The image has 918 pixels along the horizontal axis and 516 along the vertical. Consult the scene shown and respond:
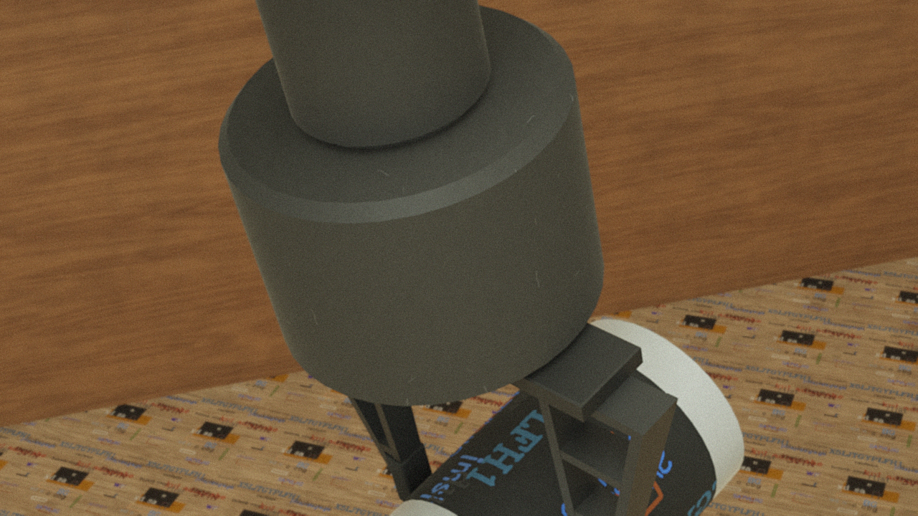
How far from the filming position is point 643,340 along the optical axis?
1.482 ft

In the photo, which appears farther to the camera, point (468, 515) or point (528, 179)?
point (468, 515)

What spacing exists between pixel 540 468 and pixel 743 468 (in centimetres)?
163.2

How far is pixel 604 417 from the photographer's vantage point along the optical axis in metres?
0.339

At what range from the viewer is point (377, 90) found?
0.303m

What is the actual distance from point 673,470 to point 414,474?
0.079 metres

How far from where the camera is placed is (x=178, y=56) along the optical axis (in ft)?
6.434

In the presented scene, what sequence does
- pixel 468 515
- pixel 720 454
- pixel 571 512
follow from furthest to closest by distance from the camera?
pixel 720 454
pixel 468 515
pixel 571 512

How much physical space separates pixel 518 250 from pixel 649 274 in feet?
6.573

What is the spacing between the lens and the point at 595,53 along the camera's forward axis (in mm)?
2081

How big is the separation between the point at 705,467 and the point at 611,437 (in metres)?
0.088

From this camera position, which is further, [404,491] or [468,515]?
[404,491]

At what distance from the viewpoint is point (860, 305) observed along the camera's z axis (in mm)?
2289

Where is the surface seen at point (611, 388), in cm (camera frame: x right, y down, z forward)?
(3.5, 3.0, 34.1)

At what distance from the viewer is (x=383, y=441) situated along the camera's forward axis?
0.447 metres

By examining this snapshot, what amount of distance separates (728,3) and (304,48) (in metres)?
1.856

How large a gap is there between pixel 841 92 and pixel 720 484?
183.6 cm

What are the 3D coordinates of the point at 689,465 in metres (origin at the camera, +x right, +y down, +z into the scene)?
(0.069, 0.062, 0.439)

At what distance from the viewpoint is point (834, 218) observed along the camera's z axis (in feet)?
7.596

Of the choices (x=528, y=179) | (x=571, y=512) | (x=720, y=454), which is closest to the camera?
(x=528, y=179)

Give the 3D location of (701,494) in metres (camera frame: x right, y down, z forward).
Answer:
(0.074, 0.072, 0.446)

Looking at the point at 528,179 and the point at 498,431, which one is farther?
the point at 498,431

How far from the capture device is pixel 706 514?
1.927 meters
